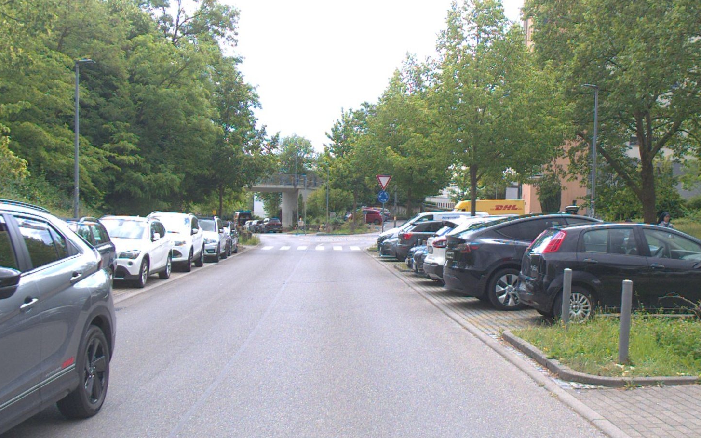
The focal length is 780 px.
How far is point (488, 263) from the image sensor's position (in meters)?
13.4

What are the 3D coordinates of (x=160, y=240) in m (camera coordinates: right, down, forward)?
(-4.60, 0.49, 19.11)

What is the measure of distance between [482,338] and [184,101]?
1076 inches

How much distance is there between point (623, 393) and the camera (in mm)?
6861

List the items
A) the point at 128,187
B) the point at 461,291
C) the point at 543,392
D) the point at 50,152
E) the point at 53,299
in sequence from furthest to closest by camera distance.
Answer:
the point at 128,187 > the point at 50,152 > the point at 461,291 > the point at 543,392 > the point at 53,299

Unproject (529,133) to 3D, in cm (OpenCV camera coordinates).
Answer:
(537, -245, 2314)

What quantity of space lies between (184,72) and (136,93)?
2.37 metres

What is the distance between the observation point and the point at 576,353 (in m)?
8.17

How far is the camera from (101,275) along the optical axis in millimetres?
6515

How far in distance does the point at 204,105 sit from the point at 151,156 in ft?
12.6

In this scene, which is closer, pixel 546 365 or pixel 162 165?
pixel 546 365

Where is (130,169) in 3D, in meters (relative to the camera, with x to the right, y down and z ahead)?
(-9.90, -2.10, 35.45)

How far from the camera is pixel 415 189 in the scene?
41.3 meters

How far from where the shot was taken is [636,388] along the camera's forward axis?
23.2 feet

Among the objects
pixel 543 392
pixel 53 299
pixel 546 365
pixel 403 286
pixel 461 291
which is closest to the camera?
pixel 53 299

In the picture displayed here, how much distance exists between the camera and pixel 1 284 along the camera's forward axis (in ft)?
17.5

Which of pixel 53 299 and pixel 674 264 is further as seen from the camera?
pixel 674 264

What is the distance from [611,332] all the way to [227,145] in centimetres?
3093

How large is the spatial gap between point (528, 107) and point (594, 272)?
1375cm

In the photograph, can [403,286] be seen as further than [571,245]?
Yes

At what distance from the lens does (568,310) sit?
9780mm

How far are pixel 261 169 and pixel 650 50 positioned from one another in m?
19.2

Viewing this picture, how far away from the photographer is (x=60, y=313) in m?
5.53
